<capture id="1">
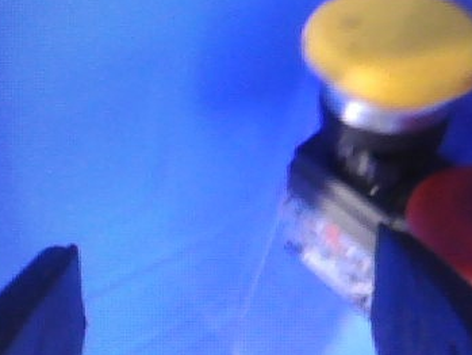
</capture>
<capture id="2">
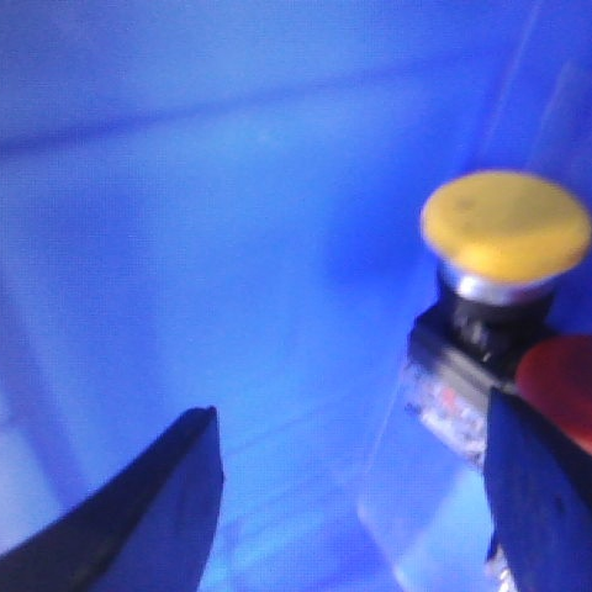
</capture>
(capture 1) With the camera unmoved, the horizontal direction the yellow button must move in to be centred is left.
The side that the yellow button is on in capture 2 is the right.
